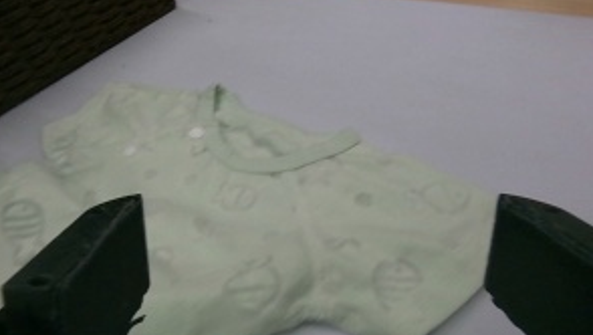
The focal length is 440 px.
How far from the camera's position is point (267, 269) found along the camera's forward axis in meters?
0.20

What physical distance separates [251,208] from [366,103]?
105 millimetres

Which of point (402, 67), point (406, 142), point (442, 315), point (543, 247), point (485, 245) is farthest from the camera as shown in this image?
point (402, 67)

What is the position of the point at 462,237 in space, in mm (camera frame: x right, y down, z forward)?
(73, 31, 195)

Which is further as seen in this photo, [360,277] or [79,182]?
[79,182]

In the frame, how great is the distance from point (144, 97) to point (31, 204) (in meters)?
0.13

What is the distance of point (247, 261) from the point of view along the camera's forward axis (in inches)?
7.93

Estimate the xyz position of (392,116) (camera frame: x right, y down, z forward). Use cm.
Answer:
(5.7, -3.0, 26.7)

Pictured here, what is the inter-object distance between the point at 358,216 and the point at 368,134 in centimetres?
6.4

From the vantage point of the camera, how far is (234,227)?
0.22m

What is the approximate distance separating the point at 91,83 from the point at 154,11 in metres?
0.12

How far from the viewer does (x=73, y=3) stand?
373mm

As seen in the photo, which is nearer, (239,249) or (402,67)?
(239,249)

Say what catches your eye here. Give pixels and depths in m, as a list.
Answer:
- shirt (275, 218): 0.220 m

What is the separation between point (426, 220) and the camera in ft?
0.67

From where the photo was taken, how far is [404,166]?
0.23 meters

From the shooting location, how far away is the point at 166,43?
1.319 feet

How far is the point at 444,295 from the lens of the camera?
0.574ft
